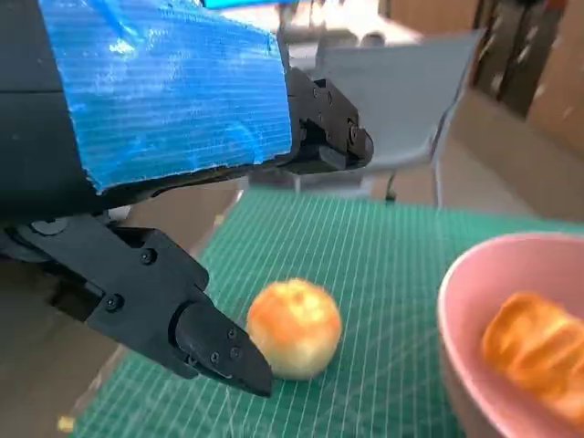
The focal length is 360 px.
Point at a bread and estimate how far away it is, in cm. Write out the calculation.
Pixel: (293, 317)
Endpoints: (269, 285), (324, 368)
Size in pixels = √((324 - 269)² + (368 - 285)²) = 100 px
Real size ≈ 7.9 cm
Depth = focal length × real size / size in pixels = 360 × 7.9 / 100 = 28.4 cm
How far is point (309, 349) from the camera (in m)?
0.261
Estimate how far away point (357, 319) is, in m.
0.323
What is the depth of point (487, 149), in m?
2.181
